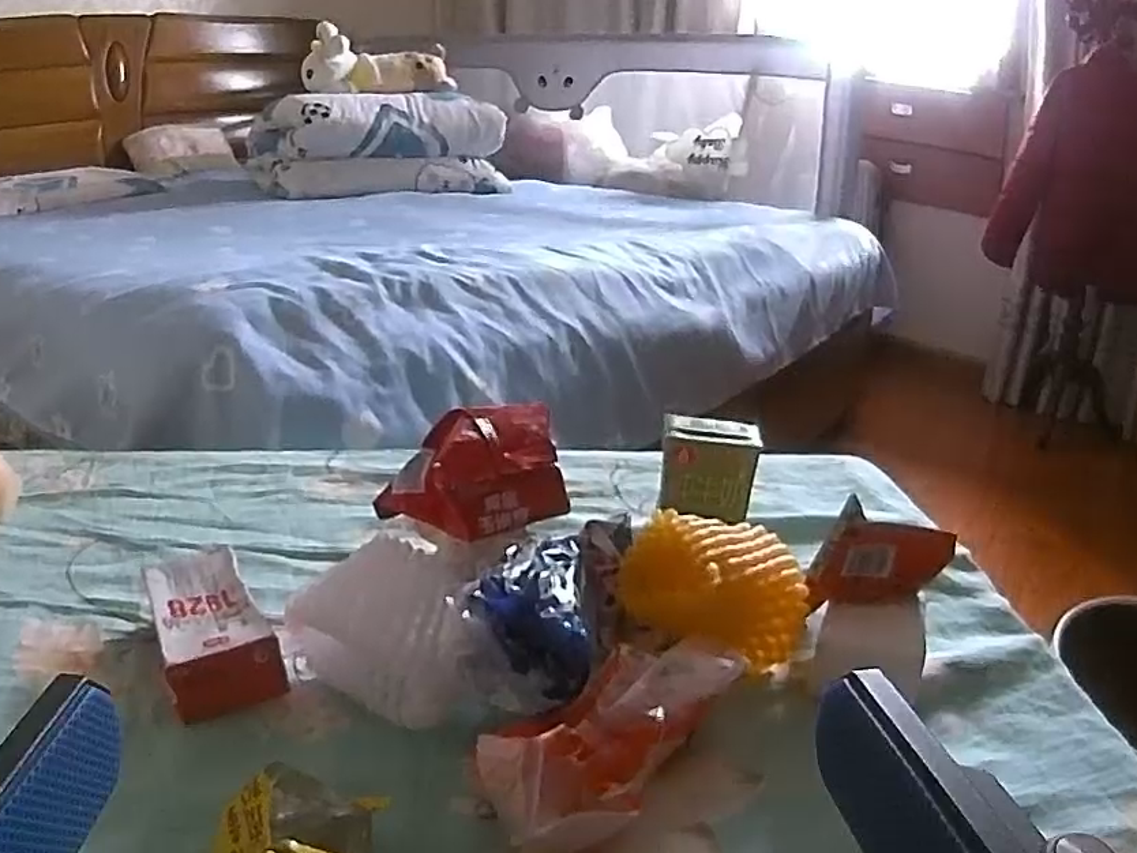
Question: Dragging the red box located at [221, 652] to the left in the image: away from the centre or toward the centre?
Answer: away from the centre

Question: For a narrow frame that holds only half the photo, left or right, which half should go in so the red box located at [221, 652] is included?
Answer: left

